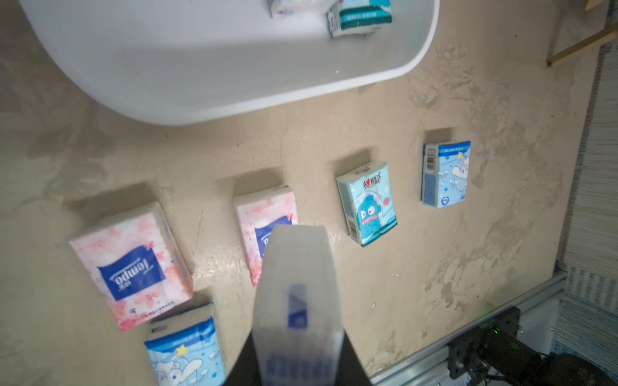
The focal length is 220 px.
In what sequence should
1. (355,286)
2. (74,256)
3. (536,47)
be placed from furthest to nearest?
(536,47) → (355,286) → (74,256)

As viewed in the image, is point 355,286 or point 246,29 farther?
point 355,286

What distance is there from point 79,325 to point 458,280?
0.472 m

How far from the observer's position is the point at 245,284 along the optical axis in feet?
0.706

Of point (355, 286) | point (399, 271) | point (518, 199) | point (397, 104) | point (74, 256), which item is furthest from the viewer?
point (518, 199)

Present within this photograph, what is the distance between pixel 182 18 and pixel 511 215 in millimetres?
537

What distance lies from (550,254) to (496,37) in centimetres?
46.9

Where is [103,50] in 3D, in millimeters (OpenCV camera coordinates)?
(-132, -86, 146)

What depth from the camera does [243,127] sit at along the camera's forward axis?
18.9cm

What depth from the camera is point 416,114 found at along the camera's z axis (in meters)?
0.259

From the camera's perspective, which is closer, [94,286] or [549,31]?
[94,286]

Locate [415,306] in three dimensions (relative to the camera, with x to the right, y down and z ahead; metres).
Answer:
(0.174, 0.167, 0.323)

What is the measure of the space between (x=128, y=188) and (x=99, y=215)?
0.086 feet

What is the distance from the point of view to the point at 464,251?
34.6 cm

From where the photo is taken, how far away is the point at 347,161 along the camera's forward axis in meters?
0.235

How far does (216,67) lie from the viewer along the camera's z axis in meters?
0.170

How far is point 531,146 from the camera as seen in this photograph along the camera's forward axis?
0.366m

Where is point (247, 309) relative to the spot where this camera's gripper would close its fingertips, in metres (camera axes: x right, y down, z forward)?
(-0.053, 0.067, 0.125)

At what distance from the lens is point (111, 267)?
0.143 meters

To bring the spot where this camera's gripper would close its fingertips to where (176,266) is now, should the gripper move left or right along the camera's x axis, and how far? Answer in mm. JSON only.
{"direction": "left", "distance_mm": 93}

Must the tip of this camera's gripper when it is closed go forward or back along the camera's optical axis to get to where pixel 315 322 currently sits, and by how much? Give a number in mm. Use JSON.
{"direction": "back", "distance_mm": 39}

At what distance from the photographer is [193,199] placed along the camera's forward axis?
0.602 ft

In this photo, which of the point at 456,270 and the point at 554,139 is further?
the point at 554,139

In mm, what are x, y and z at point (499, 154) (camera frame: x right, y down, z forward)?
(312, -47, 336)

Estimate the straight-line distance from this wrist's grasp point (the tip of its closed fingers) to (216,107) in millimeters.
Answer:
105

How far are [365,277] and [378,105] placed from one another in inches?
7.66

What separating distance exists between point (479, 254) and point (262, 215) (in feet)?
1.292
